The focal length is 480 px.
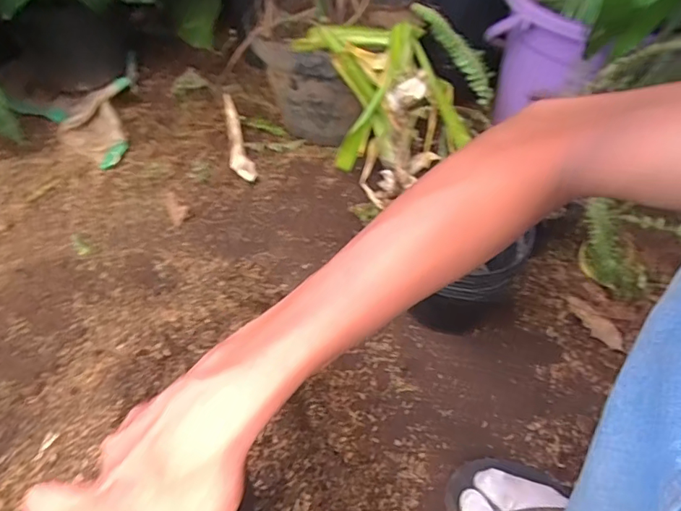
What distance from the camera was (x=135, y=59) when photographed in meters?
1.161

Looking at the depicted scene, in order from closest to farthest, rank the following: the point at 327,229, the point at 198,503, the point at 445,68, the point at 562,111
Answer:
the point at 198,503 → the point at 562,111 → the point at 445,68 → the point at 327,229

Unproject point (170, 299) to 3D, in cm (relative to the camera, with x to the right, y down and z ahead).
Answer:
(-24.4, 6.3, 69.2)

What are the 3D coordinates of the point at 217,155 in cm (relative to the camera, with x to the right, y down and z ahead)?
(-24.5, -19.9, 96.2)

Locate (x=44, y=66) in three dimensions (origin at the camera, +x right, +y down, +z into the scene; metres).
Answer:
(-0.667, -0.424, 1.084)

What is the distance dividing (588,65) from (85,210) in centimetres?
82.6

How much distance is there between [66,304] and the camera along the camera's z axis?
714mm

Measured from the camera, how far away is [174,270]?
0.761m

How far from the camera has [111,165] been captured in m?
0.927

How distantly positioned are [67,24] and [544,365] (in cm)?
114.1

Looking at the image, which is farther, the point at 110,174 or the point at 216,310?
the point at 110,174

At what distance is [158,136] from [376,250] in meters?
0.878

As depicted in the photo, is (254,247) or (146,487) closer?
(146,487)

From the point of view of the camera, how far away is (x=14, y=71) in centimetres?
107.7

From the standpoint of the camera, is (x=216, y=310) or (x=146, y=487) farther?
(x=216, y=310)

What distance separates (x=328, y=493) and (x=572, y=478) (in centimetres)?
29.8

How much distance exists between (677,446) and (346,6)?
91.1 cm

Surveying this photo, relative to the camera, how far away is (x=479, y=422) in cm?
62.9

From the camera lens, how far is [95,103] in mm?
1017

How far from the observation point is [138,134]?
1.014 meters

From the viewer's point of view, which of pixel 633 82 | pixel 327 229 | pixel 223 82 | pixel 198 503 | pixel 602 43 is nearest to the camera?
pixel 198 503

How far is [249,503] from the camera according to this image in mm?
484

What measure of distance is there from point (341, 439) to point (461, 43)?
58.1cm
